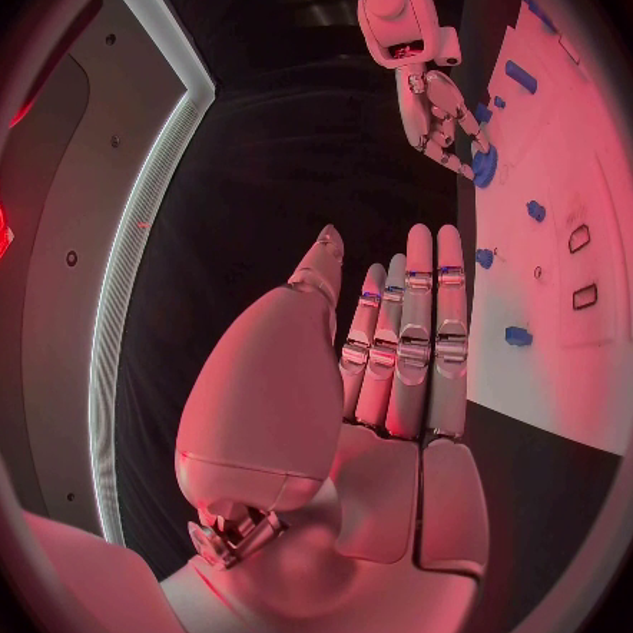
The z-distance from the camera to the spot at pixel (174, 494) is 58.9cm.
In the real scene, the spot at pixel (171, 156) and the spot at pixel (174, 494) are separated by 170.3cm, point to point.
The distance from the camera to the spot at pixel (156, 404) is 70.4cm.
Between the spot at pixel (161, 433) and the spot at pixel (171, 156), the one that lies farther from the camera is the spot at pixel (171, 156).
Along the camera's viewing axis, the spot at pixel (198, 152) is 99.0cm out.
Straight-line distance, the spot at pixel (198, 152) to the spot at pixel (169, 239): 55.4cm.
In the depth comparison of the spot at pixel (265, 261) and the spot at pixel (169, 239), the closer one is the spot at pixel (265, 261).
